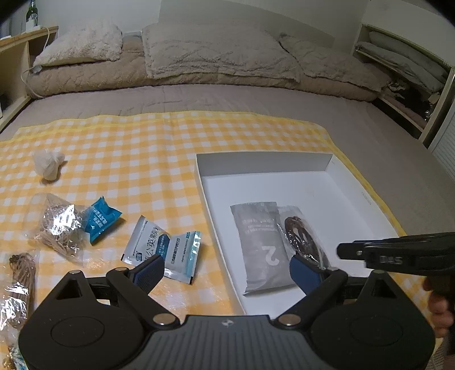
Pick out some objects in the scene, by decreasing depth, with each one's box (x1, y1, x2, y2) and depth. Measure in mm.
- beige fluffy pillow: [279, 35, 381, 92], 869 mm
- beige fluffy pillow: [142, 23, 300, 82], 646 mm
- white open box: [195, 152, 398, 318], 387 mm
- clear bag of brown cord: [277, 206, 330, 269], 304 mm
- small blue packet: [85, 197, 122, 244], 274 mm
- gray plastic packet: [231, 202, 294, 294], 260 mm
- white and blue packet: [121, 215, 201, 284], 254 mm
- clear bag of brown cord: [23, 193, 92, 264], 226 mm

